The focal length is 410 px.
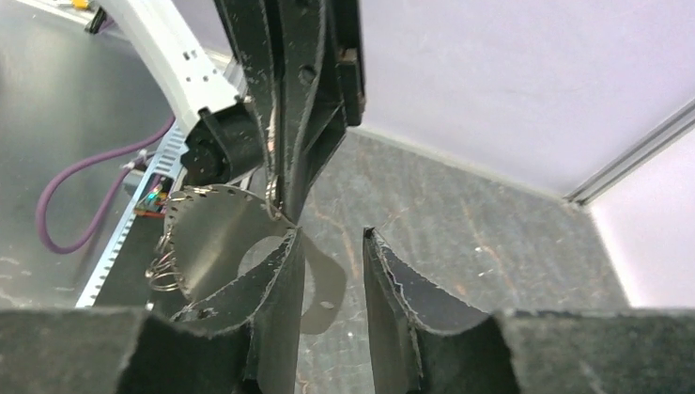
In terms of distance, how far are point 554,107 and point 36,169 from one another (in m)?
0.819

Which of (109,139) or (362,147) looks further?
(362,147)

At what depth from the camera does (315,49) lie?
195 millimetres

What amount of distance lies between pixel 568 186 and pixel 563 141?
0.469ft

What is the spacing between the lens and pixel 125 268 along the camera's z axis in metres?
0.427

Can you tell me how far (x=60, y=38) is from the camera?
58.3cm

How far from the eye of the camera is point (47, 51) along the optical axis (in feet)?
1.831

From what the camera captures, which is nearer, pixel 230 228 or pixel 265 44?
pixel 265 44

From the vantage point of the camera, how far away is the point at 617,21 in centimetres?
63.5

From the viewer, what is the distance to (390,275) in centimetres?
9.8

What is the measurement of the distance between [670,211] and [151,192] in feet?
2.838

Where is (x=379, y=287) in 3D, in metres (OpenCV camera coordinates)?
(0.007, 0.020, 0.093)

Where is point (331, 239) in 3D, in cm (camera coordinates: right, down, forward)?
(-2.3, 5.8, 56.2)

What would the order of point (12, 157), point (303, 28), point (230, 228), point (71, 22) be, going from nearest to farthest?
point (303, 28) → point (230, 228) → point (12, 157) → point (71, 22)

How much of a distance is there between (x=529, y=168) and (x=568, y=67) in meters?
0.248

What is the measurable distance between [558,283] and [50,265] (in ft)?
2.380

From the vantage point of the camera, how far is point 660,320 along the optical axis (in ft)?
0.113

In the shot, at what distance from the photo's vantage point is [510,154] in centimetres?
86.0

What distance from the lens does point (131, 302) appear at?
0.410 m

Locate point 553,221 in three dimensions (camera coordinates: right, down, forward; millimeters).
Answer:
(402, 48, 800)

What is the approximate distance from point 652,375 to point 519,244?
2.444 ft

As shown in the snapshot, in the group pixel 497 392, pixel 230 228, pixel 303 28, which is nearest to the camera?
pixel 497 392
